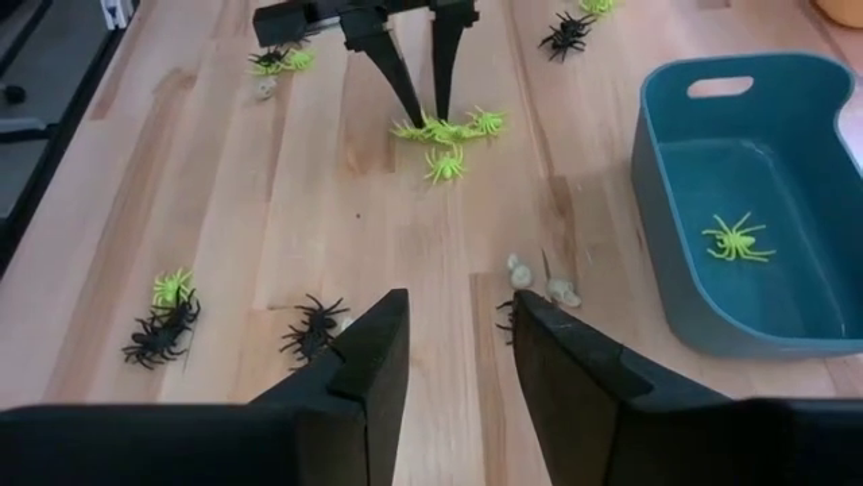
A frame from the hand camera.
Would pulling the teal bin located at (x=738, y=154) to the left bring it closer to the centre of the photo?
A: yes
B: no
A: yes
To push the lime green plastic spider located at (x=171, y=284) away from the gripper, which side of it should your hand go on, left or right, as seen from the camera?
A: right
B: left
A: right
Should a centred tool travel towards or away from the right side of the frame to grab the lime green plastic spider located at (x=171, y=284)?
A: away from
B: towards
A: away from
